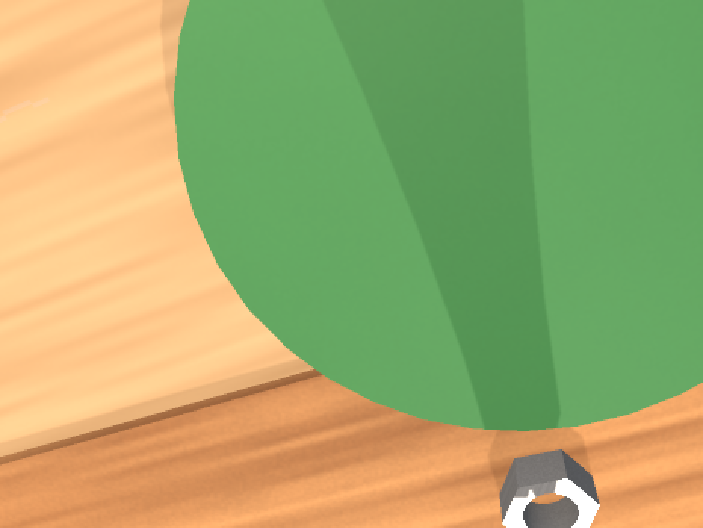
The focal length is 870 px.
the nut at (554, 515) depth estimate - 13.3 centimetres
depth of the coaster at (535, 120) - 10.3 centimetres
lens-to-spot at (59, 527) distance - 14.5 centimetres
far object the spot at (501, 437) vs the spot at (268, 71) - the spot at (501, 437)
